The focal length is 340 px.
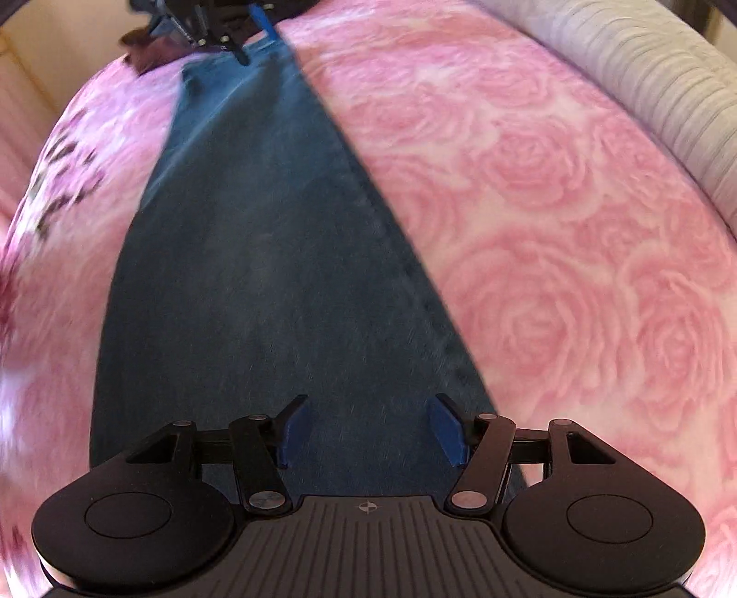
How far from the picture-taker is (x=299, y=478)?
0.544ft

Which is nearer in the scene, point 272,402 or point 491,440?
point 491,440

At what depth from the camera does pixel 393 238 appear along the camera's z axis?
0.703 feet

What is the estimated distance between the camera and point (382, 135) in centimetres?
25.6

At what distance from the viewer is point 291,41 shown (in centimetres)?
35.0

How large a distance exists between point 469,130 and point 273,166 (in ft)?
0.548

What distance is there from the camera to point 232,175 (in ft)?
0.810

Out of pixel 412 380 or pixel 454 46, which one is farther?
pixel 454 46

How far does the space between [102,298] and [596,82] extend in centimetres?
59.2

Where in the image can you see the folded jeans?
(276, 258)

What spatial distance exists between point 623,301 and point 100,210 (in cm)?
45.2

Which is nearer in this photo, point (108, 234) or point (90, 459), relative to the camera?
point (90, 459)

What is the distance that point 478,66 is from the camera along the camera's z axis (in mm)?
301

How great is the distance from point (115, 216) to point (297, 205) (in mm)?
183

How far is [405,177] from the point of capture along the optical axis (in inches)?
9.26

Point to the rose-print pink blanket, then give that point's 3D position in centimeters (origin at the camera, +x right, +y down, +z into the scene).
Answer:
(553, 239), at (13.5, -5.7, 20.8)

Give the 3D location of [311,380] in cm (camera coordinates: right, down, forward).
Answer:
(-2.6, 3.2, 18.4)

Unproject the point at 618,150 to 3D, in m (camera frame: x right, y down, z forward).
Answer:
(0.259, -0.171, 0.241)

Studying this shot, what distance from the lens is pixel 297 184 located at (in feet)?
0.777
